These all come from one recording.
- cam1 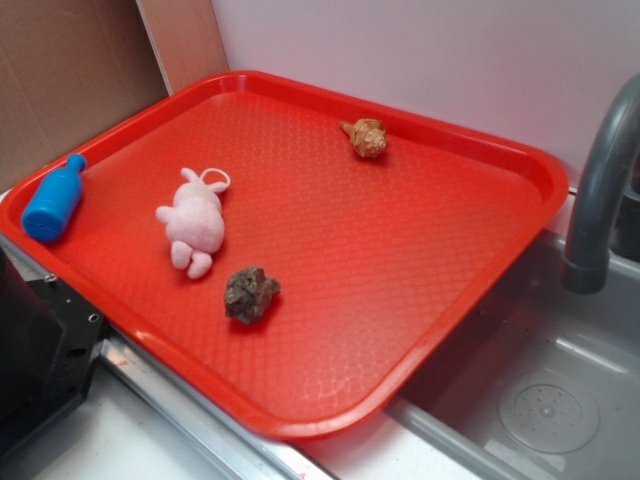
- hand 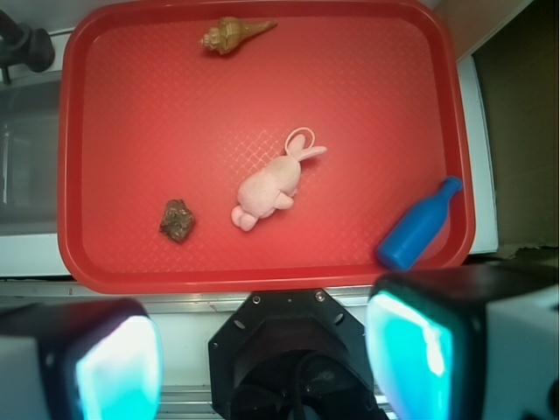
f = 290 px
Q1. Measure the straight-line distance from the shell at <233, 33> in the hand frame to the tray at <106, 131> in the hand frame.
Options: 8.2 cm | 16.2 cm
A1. 16.2 cm

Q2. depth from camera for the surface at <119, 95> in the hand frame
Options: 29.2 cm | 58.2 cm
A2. 29.2 cm

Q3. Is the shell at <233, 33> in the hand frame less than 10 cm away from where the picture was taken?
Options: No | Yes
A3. No

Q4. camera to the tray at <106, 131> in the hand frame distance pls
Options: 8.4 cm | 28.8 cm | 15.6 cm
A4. 28.8 cm

